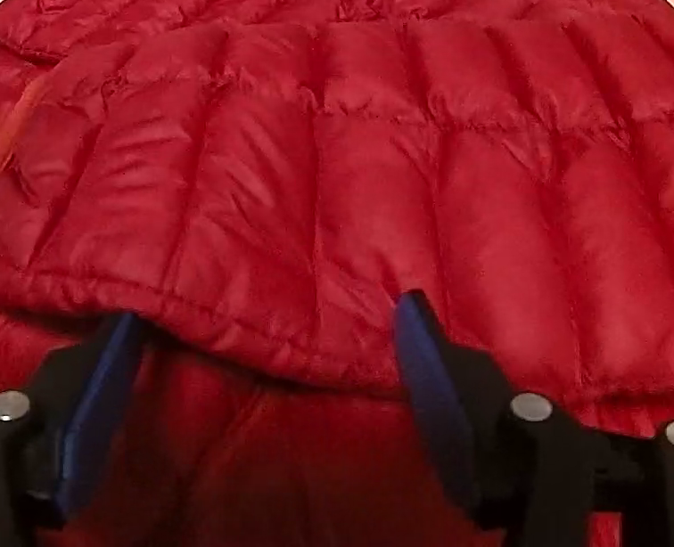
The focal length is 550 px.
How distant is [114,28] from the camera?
0.692 ft

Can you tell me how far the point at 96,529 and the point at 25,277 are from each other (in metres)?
0.066

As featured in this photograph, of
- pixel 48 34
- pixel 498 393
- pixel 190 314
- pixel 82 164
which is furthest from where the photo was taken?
pixel 48 34

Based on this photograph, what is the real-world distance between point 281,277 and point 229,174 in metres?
0.030

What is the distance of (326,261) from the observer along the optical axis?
0.135m

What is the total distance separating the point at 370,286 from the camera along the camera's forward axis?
0.132 metres

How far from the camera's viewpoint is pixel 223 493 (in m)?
0.121

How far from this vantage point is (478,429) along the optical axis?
0.083m

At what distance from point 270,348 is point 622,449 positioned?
77 millimetres

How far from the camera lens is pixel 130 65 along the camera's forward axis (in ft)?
0.513

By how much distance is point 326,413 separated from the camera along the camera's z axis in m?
0.137

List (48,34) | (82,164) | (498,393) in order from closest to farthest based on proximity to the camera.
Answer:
(498,393) → (82,164) → (48,34)

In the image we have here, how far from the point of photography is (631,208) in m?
0.140

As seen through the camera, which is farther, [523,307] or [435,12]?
[435,12]

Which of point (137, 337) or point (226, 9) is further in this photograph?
point (226, 9)

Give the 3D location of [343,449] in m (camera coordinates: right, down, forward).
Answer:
(0.002, 0.044, 0.131)

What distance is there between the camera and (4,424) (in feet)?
0.235

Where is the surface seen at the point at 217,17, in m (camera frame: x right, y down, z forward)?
(-0.050, -0.108, 0.212)

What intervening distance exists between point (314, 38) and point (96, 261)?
0.355 feet

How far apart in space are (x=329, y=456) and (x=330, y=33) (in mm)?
135

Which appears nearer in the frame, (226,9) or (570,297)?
(570,297)

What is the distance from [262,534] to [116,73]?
0.460 ft

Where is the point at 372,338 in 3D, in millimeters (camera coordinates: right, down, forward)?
(8, 15, 129)
